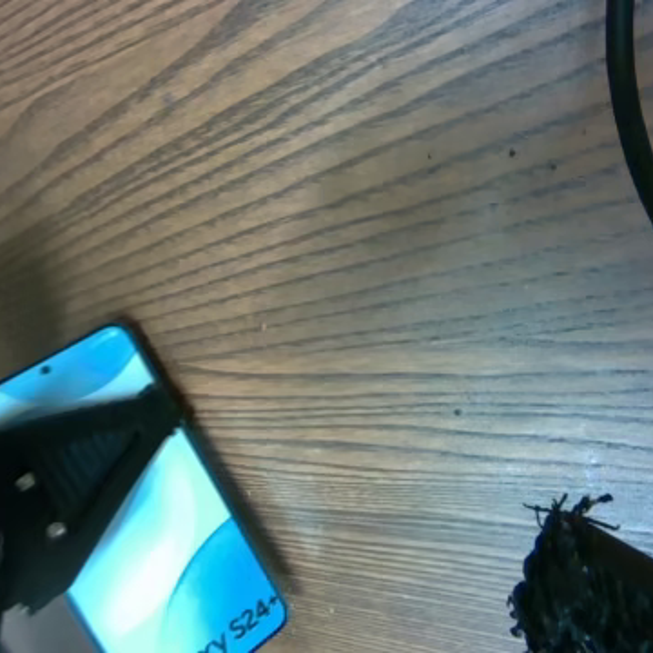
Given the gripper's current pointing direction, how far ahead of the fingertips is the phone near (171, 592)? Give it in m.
About 0.101 metres.
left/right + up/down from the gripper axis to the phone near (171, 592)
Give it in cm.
3.7 centimetres left, 12.9 centimetres down.
